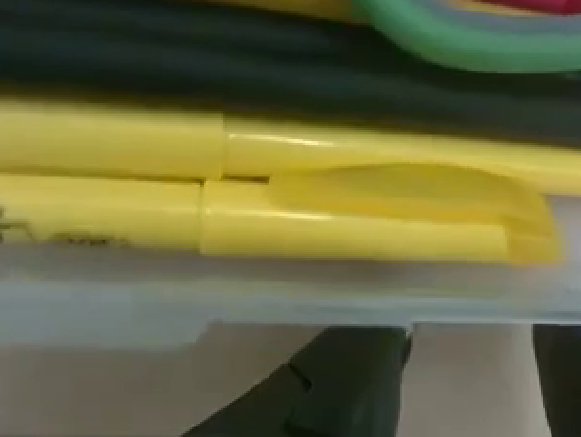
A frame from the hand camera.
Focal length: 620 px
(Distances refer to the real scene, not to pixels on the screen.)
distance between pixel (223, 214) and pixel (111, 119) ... 20 millimetres
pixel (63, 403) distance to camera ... 98 millimetres
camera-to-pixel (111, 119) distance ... 90 millimetres
